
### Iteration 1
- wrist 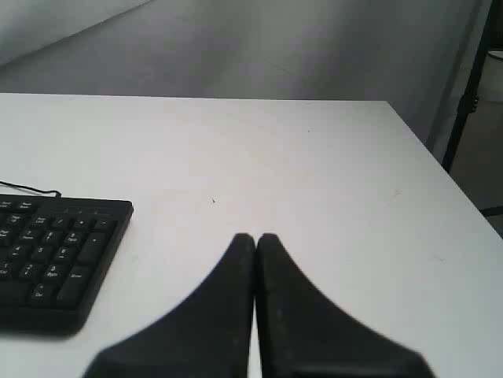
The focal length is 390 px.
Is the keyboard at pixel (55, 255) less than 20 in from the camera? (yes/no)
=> yes
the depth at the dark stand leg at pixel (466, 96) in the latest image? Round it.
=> 33 in
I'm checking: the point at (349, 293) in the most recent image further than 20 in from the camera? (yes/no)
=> no

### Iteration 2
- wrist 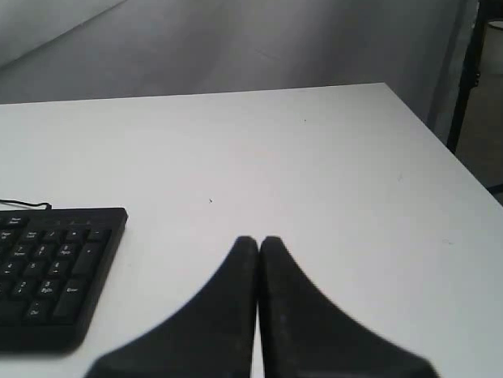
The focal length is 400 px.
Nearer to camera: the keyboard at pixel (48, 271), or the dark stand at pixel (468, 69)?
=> the keyboard
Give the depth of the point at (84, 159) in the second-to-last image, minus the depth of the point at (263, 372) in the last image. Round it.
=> 9 in
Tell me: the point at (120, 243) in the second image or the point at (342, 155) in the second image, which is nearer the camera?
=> the point at (120, 243) in the second image
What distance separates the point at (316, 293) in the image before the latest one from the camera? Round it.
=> 3 in
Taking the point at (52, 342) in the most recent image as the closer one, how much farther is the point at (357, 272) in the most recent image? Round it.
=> 2 in
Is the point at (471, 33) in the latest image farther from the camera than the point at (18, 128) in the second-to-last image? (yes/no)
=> yes
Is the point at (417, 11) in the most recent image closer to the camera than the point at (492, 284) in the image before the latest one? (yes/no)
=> no
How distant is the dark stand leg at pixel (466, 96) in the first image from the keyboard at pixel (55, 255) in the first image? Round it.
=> 33 in
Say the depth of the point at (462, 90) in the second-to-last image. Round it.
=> 35 in
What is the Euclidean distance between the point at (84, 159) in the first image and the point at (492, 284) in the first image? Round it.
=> 18 in
